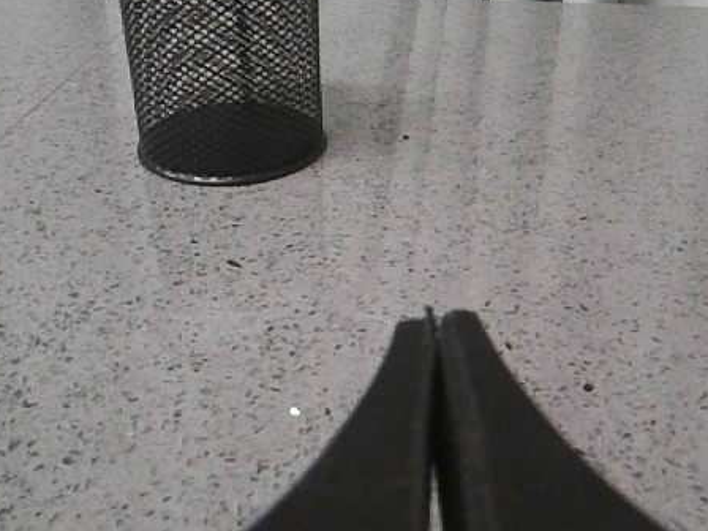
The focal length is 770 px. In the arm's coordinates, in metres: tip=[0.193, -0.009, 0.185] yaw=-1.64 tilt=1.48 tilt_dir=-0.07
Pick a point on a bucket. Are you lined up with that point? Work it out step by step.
Bucket: at (226, 41)
Where the gripper would land if lowered vertically: below the picture
Offset right in the picture ~ -0.077 m
Offset up in the picture ~ 0.192 m
Picture right, in the arm's axes = (cos(yaw), sin(yaw)) = (cos(-1.64), sin(-1.64)) = (-0.069, -0.998)
Picture up, in the arm's axes = (-sin(yaw), cos(yaw)) = (0.998, -0.069)
Move = offset right * picture right + offset up * picture up = -0.077 * (-0.069, -0.998) + 0.192 * (0.998, -0.069) = (0.197, 0.064) m
New position = tip + move = (0.193, -0.009) + (0.197, 0.064) = (0.390, 0.055) m
Length of the move = sqrt(0.197**2 + 0.064**2) = 0.207 m
Lined up (within 0.02 m)? 0.207 >= 0.02, so no
